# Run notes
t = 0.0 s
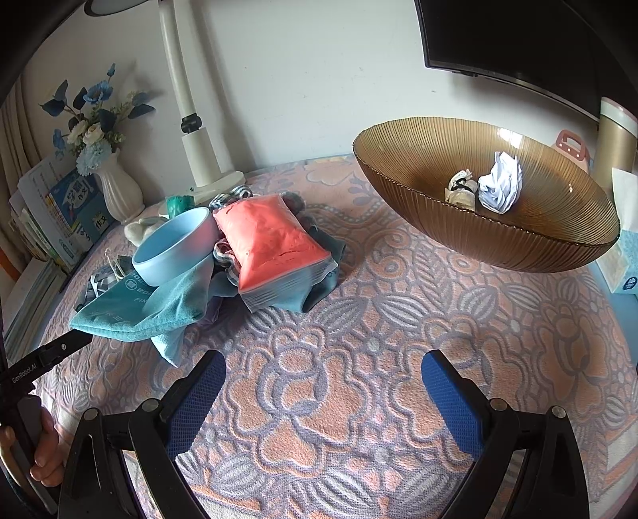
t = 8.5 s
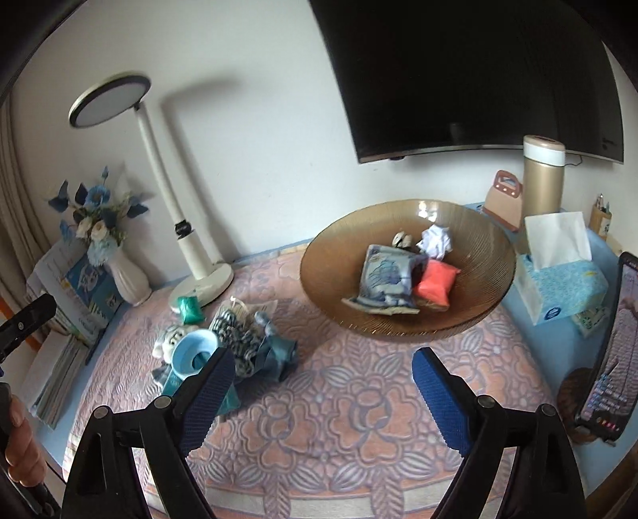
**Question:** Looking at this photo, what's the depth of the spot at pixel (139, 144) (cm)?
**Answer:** 36.6 centimetres

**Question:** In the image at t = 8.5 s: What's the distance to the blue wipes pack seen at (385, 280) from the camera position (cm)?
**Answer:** 28.3 centimetres

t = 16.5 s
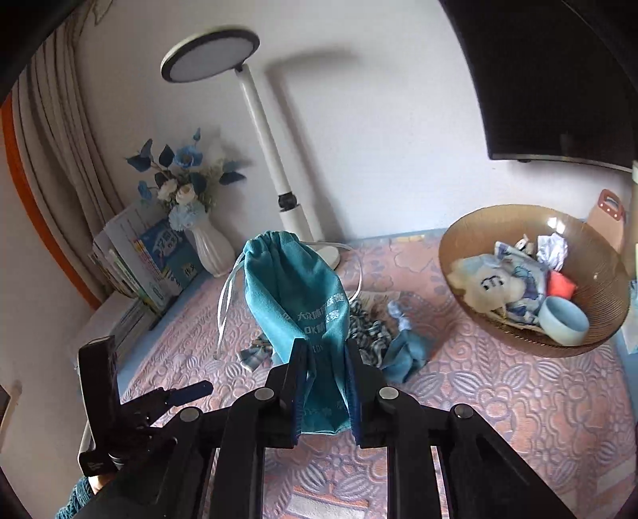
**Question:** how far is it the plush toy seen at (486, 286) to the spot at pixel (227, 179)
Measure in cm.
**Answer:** 53.6 centimetres

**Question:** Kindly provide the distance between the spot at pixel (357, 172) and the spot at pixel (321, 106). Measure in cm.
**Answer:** 14.8 centimetres

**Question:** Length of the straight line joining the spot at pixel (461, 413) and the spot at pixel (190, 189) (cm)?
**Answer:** 58.5 centimetres

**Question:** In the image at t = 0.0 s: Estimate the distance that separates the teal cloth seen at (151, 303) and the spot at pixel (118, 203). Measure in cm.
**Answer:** 48.0 centimetres

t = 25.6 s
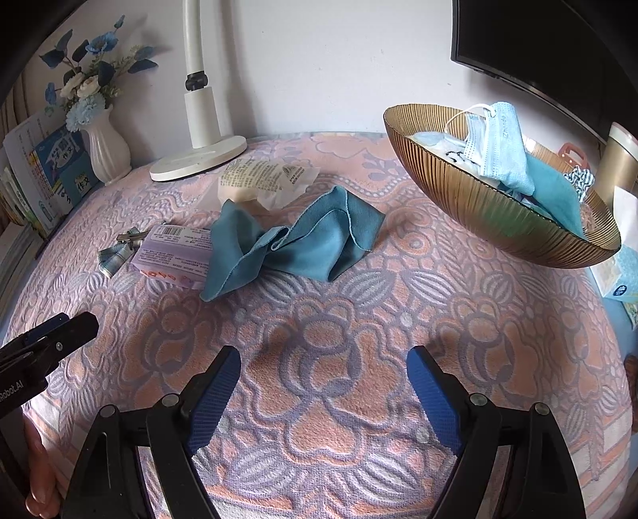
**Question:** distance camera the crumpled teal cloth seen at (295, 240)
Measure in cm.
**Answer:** 14.2 centimetres

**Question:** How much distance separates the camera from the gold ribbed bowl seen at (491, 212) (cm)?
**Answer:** 11.4 centimetres

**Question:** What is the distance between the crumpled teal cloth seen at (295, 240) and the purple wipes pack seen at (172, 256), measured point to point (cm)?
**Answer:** 9.1 centimetres

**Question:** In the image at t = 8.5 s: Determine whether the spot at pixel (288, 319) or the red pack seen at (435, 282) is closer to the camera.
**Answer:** the red pack seen at (435, 282)

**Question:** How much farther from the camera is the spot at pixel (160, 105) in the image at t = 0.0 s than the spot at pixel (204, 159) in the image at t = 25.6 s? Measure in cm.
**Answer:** 4.1 centimetres

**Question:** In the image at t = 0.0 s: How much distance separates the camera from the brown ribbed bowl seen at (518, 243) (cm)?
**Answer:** 9.4 centimetres

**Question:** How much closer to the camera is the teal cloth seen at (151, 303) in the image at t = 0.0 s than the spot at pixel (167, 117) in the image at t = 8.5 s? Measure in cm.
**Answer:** 22.6 centimetres

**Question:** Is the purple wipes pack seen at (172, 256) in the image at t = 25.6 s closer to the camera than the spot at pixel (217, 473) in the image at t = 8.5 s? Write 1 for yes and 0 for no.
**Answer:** 1

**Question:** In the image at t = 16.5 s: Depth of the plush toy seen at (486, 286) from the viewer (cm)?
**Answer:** 21.4 centimetres

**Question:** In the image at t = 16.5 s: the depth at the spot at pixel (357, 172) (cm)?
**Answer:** 43.9 centimetres

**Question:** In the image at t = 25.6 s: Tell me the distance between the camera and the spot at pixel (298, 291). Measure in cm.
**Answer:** 15.4 centimetres

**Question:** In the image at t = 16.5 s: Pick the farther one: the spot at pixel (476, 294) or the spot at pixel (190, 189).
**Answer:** the spot at pixel (190, 189)

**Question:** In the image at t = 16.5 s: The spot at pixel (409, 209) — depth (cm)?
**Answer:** 45.6 centimetres

